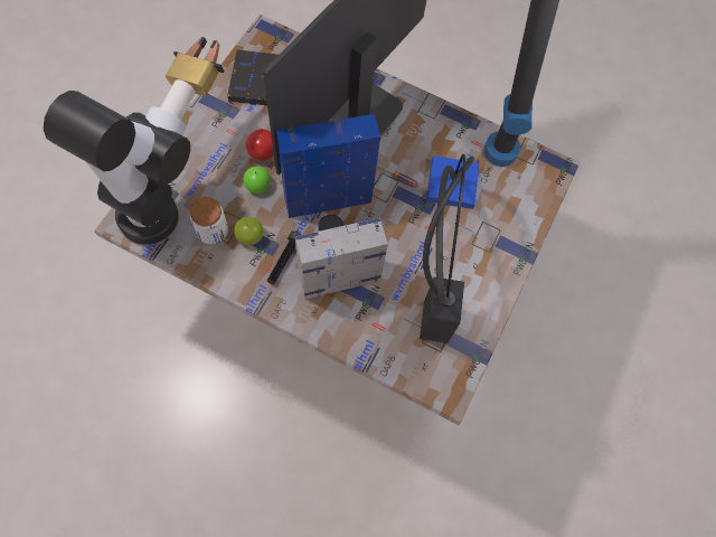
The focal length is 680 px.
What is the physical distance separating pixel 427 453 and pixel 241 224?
91.5 cm

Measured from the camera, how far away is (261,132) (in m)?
1.55

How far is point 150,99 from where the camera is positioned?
2364mm

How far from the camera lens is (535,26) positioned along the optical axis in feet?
3.99

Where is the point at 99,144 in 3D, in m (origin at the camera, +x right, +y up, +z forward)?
(-0.428, 0.204, 1.126)

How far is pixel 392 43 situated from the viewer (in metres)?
1.57

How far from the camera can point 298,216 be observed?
1.55 metres

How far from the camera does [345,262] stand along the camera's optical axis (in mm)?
1342

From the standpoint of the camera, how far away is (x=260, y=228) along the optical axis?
1486 millimetres

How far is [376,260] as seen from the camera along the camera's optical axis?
1.38 meters

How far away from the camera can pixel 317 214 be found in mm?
1557

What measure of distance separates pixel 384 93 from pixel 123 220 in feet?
2.27

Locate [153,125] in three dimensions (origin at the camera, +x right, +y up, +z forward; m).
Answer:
(-0.389, 0.272, 1.294)

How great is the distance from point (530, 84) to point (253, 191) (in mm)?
645

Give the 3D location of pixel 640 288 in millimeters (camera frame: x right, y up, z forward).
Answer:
(917, -63, 2182)

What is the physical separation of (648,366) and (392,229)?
3.463ft
